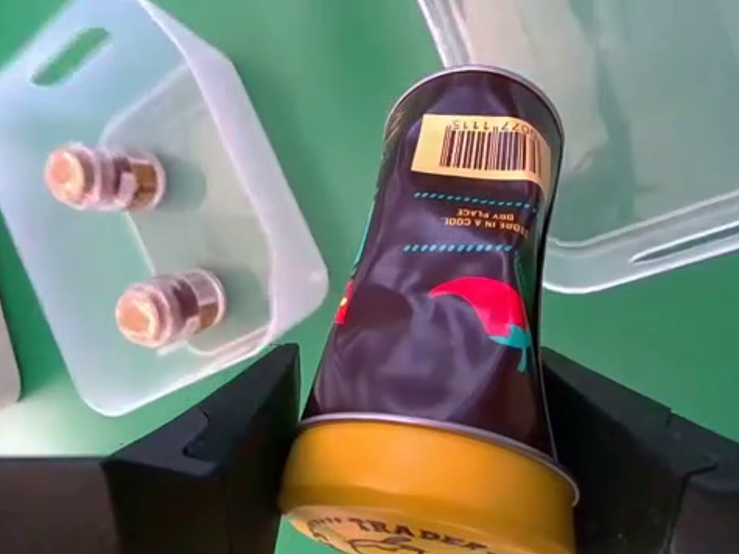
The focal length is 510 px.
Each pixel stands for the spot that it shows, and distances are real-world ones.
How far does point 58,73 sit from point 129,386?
19.0 cm

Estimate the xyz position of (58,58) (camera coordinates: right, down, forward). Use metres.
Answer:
(-0.184, -0.129, 0.290)

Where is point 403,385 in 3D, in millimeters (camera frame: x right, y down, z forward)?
(5, 16, 76)

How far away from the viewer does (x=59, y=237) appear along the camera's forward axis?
304mm

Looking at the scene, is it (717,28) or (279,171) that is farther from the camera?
(279,171)

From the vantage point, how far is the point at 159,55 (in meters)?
0.30

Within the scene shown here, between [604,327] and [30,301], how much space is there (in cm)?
41.7

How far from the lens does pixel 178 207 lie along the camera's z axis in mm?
337

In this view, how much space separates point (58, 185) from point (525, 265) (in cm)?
28.9

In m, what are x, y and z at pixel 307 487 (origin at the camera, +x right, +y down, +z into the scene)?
(-0.009, 0.031, 0.072)

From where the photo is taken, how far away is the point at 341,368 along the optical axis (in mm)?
82

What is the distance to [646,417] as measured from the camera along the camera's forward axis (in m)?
0.07

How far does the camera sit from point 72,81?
0.29m

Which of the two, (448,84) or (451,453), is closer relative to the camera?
(451,453)

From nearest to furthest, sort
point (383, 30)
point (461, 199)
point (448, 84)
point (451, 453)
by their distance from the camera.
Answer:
point (451, 453) → point (461, 199) → point (448, 84) → point (383, 30)

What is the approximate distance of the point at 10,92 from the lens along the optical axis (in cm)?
27.5

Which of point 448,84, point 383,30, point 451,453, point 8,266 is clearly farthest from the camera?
point 8,266

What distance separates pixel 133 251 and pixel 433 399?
32.8 centimetres

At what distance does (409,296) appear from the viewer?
0.281ft

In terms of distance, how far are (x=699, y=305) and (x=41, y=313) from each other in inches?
17.67

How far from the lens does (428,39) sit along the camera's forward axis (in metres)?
0.27

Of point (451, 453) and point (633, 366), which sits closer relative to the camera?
point (451, 453)

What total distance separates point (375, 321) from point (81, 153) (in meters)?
0.27
